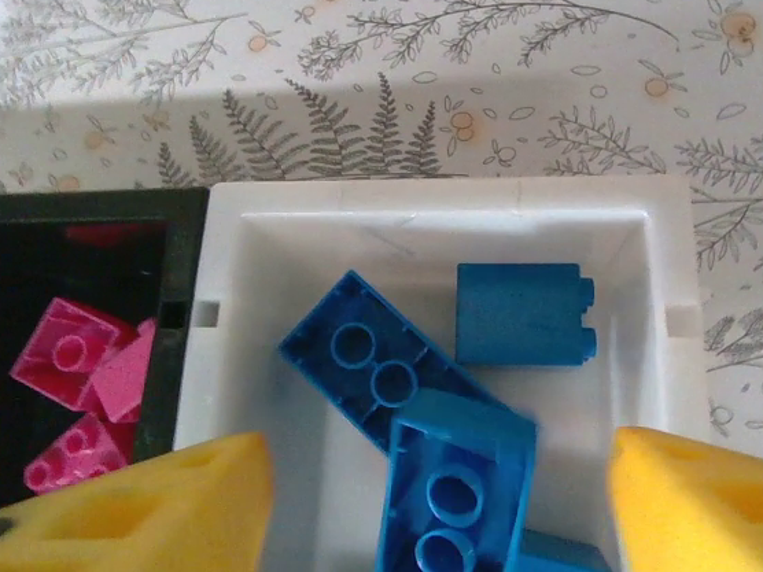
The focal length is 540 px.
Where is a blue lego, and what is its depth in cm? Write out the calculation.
Pixel: (461, 451)
Opposite edges: (387, 484), (527, 501)
Size in pixels = sqrt((527 - 387)^2 + (501 - 484)^2) = 141 px
Physical size: about 3.4 cm
Distance from the camera = focal length * physical size / size in pixels = 540 * 3.4 / 141 = 13.0 cm
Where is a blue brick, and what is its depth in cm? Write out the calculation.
Pixel: (354, 346)
Opposite edges: (348, 418), (424, 336)
Size in pixels = sqrt((424 - 348)^2 + (418 - 336)^2) = 112 px
Physical size: about 3.2 cm
Distance from the camera = focal length * physical size / size in pixels = 540 * 3.2 / 112 = 15.4 cm
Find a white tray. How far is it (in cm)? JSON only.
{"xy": [282, 240], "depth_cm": 14.7}
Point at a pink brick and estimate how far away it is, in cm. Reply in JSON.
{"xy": [92, 449], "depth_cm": 18.6}
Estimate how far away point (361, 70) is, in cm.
23.6
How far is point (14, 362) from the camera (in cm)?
20.2
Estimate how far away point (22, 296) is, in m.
0.206
